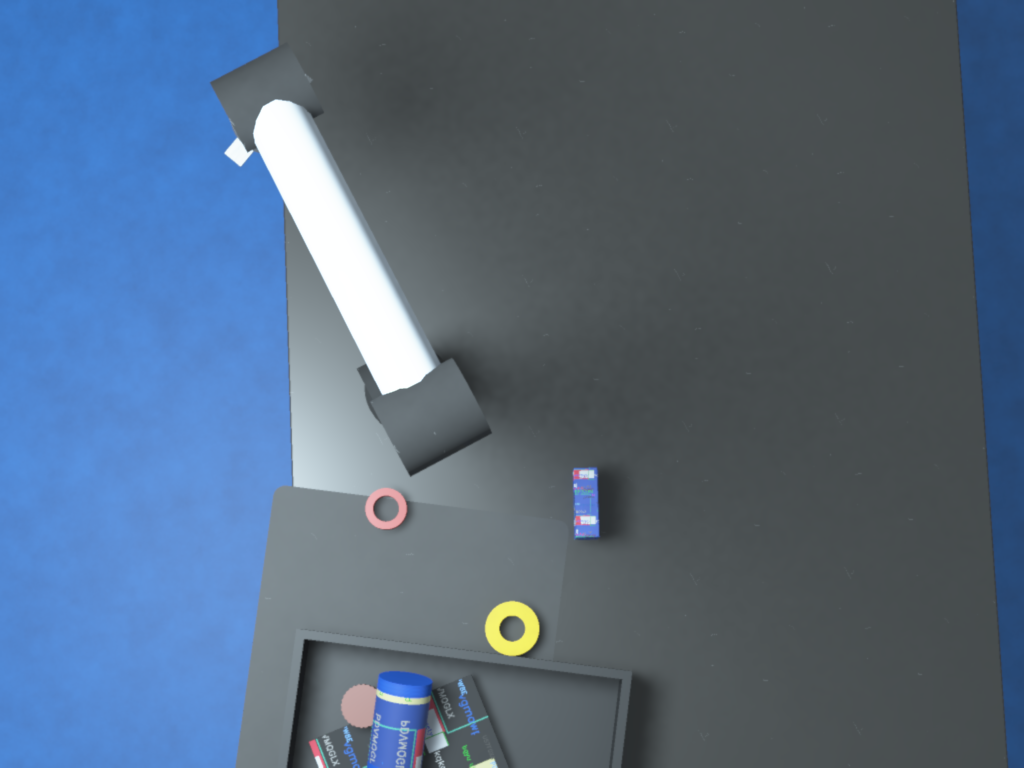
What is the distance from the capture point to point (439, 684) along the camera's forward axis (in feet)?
8.83

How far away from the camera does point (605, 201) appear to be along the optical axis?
2.76 metres

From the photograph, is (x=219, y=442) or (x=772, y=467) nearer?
(x=772, y=467)

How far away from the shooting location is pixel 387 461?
272.7 cm

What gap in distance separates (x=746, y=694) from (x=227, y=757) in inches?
44.43

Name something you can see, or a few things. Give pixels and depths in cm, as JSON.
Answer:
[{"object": "cap", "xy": [359, 705], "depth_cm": 265.3}]

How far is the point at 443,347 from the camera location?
2.74 meters

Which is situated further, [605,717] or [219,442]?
[219,442]

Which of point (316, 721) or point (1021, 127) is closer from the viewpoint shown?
point (316, 721)

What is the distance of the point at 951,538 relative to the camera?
271.4 centimetres

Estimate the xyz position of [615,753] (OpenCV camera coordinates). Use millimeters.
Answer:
(122, 434, 2610)

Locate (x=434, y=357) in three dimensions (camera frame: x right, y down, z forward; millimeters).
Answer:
(-75, -26, 2148)

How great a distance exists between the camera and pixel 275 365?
3.59 m

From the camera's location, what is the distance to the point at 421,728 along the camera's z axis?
2.60m

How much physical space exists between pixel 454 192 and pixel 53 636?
120.5 cm

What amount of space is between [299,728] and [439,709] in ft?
0.57

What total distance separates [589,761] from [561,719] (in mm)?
60

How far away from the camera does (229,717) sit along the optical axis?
3.53 metres
